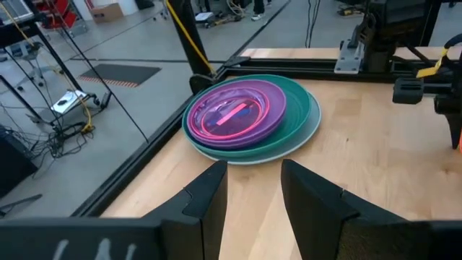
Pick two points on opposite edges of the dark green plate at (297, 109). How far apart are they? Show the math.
Physical size ~ 24.1 cm
Edges: (185, 133), (309, 99)
Apparent size = sqrt((309 - 185)**2 + (133 - 99)**2) = 129 px
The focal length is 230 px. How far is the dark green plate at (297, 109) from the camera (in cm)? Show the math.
Distance = focal length * physical size / apparent size = 230 * 24.1 / 129 = 43.0 cm
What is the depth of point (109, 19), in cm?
596.4
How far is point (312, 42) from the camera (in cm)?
299.2
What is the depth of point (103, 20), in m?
5.977
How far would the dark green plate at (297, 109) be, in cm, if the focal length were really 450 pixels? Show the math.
Distance = focal length * physical size / apparent size = 450 * 24.1 / 129 = 84.1 cm
